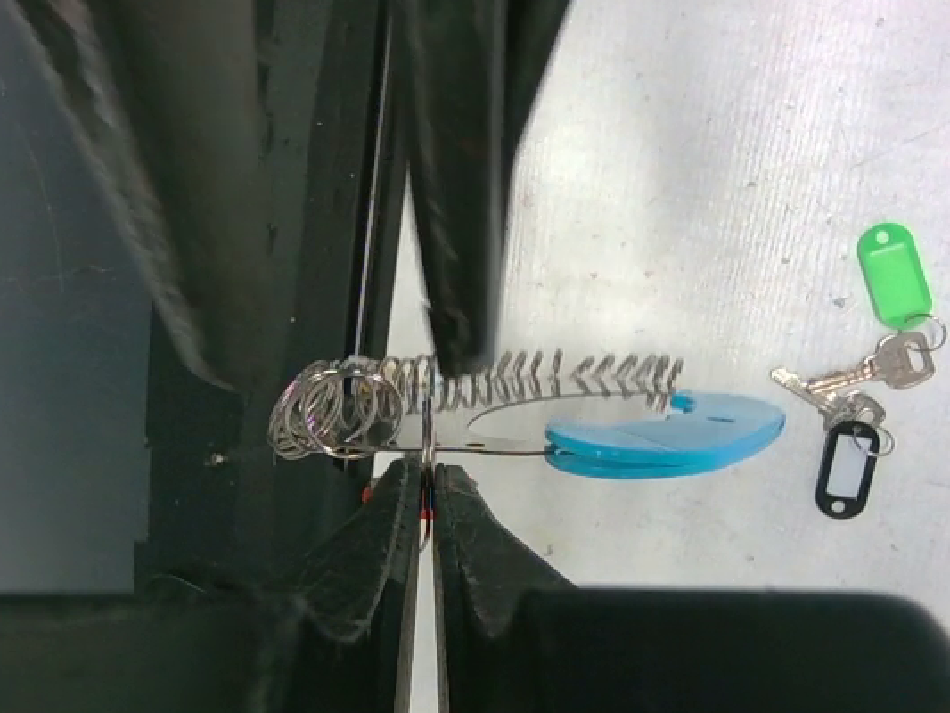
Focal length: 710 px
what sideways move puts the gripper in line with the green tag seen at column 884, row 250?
20.5 cm right
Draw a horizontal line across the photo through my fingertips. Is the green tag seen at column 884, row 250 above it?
yes
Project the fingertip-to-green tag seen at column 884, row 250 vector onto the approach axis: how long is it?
17.1 cm
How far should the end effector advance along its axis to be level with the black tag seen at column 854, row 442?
11.2 cm
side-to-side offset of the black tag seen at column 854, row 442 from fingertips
19.9 cm right
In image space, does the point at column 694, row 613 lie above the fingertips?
no
